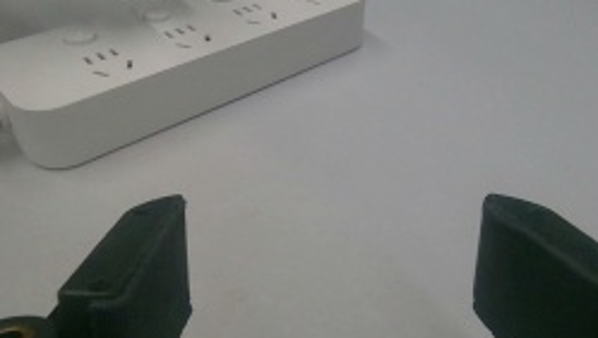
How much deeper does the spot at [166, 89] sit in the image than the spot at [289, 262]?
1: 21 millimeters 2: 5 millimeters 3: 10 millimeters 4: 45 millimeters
4
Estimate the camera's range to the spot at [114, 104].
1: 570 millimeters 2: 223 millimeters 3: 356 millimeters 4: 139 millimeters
2
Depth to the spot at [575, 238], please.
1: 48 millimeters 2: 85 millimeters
2
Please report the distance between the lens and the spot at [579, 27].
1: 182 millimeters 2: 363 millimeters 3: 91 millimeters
2
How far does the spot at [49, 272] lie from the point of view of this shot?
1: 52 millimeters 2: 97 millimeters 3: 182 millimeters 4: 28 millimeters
3
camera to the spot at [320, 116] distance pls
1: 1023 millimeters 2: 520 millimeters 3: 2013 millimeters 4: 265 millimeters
4
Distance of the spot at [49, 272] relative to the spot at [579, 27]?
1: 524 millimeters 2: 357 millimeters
2
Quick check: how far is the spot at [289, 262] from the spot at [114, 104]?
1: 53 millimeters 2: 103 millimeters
2
